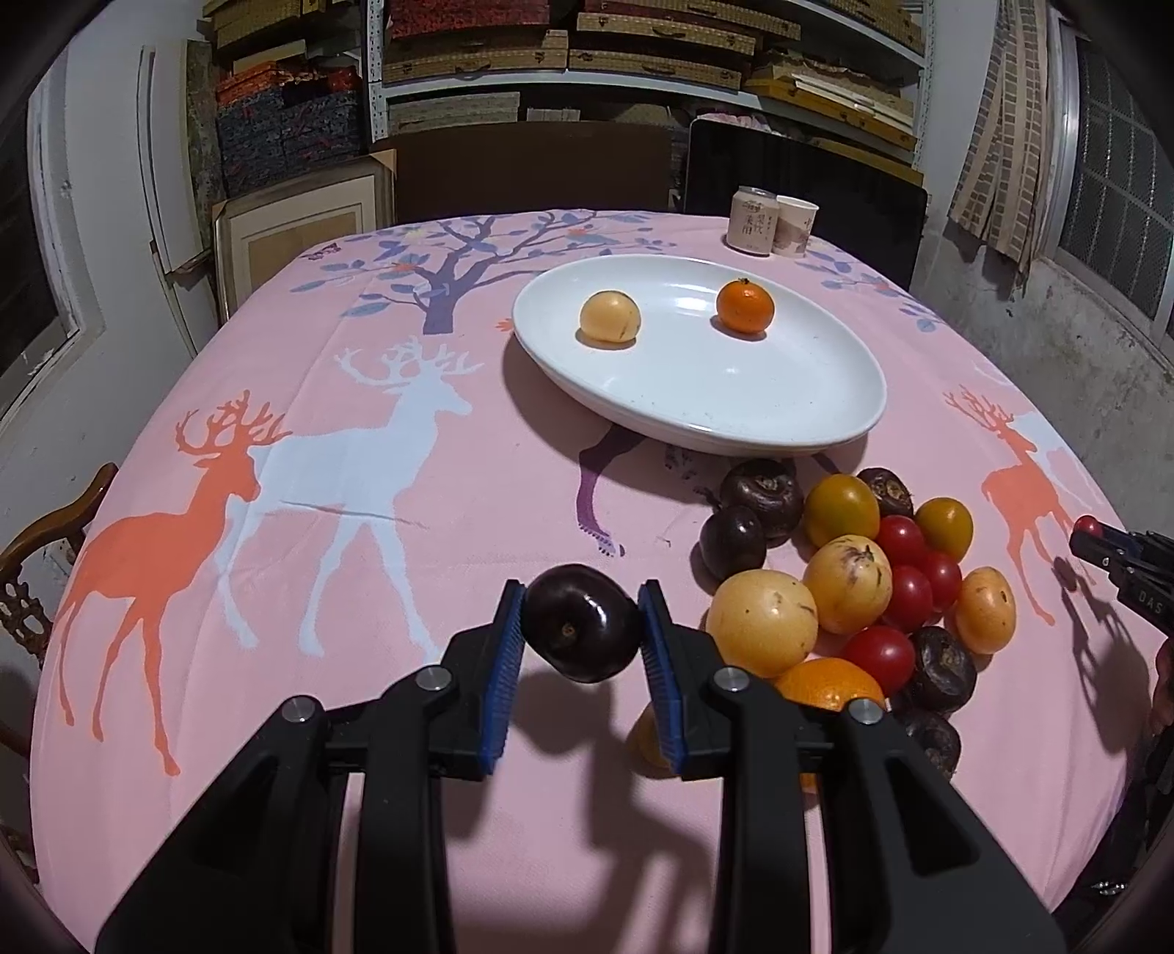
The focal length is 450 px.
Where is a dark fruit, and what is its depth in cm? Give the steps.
Location: (580, 621)
Endpoints: (534, 579), (627, 664)
Size in pixels = sqrt((627 - 534)^2 + (664 - 579)^2) = 126 px
Actual size ≈ 3.2 cm
Distance from the camera = focal length * actual size / size in pixels = 450 * 3.2 / 126 = 11.4 cm
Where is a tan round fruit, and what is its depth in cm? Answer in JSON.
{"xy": [760, 621], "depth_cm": 14.0}
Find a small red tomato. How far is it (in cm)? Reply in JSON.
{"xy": [882, 650], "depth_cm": 13.3}
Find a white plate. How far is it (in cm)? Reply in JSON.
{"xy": [805, 389], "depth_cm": 27.8}
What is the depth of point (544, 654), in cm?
10.5
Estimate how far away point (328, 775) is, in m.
0.057
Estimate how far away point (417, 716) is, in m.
0.065
